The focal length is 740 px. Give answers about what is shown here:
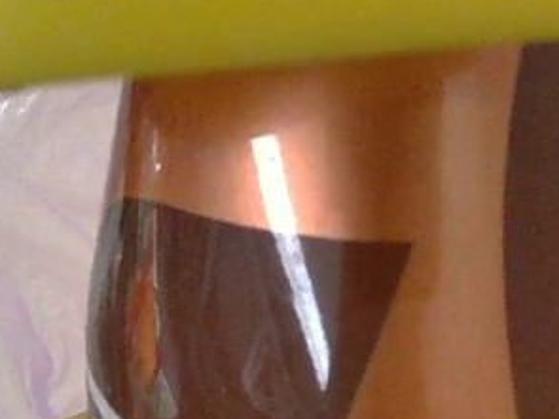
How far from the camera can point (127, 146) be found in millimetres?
59

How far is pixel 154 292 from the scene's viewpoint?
2.20 inches

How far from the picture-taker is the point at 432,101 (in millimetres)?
50

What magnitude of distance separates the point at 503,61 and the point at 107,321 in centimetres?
3.6

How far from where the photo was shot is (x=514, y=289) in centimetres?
5.1

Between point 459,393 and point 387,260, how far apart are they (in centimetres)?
1.0

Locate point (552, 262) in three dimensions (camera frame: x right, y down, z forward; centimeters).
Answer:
(2.0, 0.4, 5.2)

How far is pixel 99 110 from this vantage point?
34.2cm

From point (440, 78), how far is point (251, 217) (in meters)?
0.02

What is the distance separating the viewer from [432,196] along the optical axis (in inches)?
1.98

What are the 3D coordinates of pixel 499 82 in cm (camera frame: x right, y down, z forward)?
(1.6, -0.9, 5.1)

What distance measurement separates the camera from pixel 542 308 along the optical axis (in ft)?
0.17

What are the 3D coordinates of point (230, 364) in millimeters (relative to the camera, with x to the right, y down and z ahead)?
(-3, 11, 53)

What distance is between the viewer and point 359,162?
0.05 m

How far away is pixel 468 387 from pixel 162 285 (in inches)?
0.91

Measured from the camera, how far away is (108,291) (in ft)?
0.20
